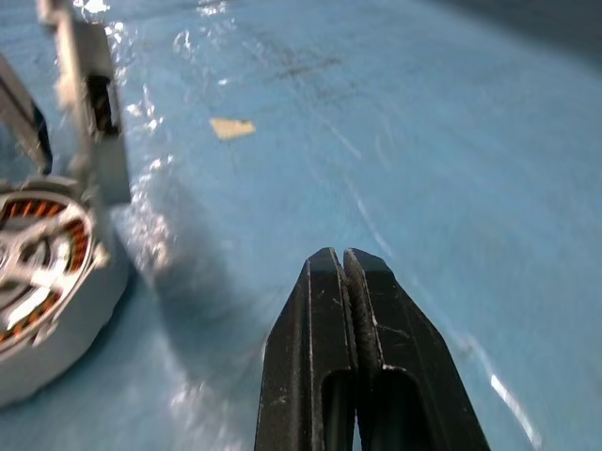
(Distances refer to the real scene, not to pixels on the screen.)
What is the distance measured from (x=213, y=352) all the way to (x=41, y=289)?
6.8cm

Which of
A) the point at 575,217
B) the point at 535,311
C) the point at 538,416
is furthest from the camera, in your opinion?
the point at 575,217

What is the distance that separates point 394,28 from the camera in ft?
1.195

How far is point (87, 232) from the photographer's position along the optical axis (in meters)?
0.148

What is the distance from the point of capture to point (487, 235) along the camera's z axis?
0.614ft

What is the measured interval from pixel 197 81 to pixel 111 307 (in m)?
0.216

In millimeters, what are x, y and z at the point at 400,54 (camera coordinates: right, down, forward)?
(90, -153, 323)

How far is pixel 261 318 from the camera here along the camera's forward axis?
0.159 meters

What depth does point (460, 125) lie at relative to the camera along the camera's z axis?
0.820ft

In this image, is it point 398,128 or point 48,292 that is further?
point 398,128

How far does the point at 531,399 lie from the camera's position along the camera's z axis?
0.136m

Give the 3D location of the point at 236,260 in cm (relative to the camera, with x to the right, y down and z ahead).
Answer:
(-3.0, 1.6, 17.9)

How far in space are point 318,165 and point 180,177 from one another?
0.272ft

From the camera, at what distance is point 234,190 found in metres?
0.211

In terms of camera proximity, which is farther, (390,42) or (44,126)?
(390,42)

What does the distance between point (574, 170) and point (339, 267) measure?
0.680 feet

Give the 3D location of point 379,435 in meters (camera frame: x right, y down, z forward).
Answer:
(0.014, 0.036, 0.064)

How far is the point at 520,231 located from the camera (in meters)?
0.188

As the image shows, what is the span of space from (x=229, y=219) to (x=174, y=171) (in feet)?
0.181

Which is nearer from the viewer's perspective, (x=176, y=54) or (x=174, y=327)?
(x=174, y=327)

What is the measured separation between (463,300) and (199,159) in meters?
0.168

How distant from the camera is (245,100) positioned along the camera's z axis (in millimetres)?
276

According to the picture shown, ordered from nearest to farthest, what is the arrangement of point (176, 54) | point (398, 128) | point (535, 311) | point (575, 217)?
point (535, 311) < point (575, 217) < point (398, 128) < point (176, 54)
